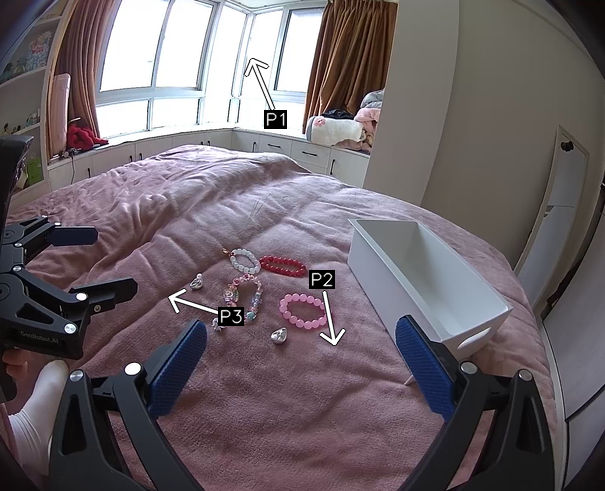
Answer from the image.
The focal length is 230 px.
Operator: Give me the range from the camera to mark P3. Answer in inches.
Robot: 12.1 in, roughly.
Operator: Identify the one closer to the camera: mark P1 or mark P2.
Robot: Going with mark P2.
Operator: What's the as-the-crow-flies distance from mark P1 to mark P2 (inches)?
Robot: 125.7 in
